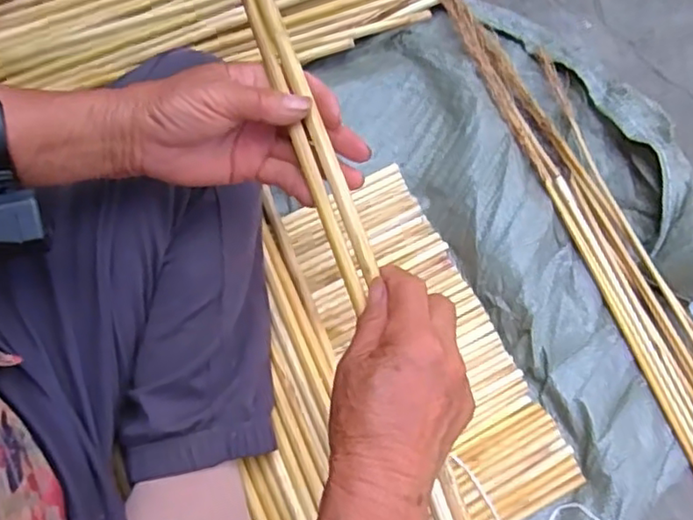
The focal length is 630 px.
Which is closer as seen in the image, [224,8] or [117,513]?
[117,513]

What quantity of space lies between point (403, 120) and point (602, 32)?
0.808 feet

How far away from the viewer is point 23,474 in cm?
30.8

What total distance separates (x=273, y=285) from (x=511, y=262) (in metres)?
0.205

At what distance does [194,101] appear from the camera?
1.177 feet

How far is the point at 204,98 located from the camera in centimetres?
36.1

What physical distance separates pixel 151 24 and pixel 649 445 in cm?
60.5

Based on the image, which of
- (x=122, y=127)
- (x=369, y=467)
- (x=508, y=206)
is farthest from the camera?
(x=508, y=206)

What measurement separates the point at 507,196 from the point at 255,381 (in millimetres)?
272

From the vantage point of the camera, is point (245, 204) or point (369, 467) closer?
point (369, 467)

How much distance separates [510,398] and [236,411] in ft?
0.746

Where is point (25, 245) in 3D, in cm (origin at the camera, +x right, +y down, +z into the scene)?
(-17.8, -0.8, 34.2)

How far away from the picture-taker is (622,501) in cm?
48.7

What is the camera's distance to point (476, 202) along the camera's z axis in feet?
1.830

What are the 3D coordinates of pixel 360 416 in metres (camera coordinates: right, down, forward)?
(0.006, 0.075, 0.303)

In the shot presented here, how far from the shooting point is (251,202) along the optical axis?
1.563 ft

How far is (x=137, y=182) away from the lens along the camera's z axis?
0.426 metres

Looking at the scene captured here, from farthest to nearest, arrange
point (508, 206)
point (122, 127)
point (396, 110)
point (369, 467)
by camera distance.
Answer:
1. point (396, 110)
2. point (508, 206)
3. point (122, 127)
4. point (369, 467)

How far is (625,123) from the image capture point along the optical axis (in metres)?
0.580

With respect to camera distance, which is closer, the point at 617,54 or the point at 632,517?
the point at 632,517

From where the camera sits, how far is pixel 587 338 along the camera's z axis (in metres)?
0.545

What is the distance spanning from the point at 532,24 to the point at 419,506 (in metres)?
0.532

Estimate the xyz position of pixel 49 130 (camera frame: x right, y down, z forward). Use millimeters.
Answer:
(-168, -73, 349)
